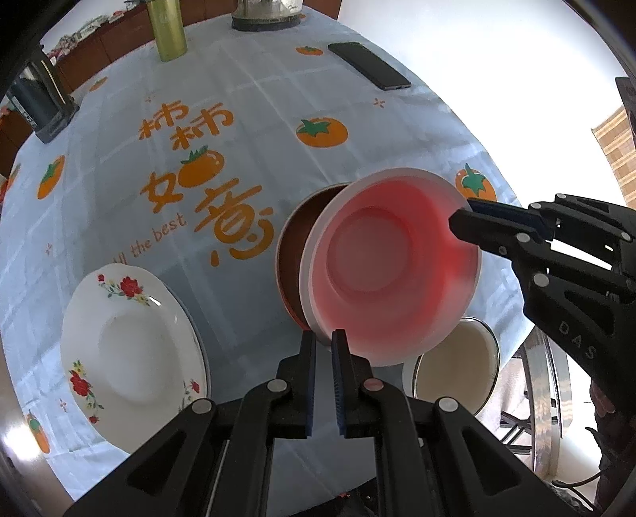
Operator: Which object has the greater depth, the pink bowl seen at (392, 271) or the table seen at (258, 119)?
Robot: The table is farther.
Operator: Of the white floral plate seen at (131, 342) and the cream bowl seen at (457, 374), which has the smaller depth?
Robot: The closer one is the white floral plate.
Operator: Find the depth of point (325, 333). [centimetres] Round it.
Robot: Looks like 12 cm.
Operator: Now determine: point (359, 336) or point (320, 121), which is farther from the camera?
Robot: Farther: point (320, 121)
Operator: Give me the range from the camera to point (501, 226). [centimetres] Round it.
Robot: Somewhere near 9 cm.
